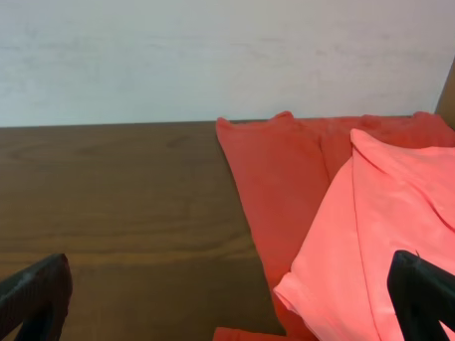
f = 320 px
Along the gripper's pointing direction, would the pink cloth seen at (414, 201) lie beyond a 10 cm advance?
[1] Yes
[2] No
1
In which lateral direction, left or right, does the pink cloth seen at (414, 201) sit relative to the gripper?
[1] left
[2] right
2
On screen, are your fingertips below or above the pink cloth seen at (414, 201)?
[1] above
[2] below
2
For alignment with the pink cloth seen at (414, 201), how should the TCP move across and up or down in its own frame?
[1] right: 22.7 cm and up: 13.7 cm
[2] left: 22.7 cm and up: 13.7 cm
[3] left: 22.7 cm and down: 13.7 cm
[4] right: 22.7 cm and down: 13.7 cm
4
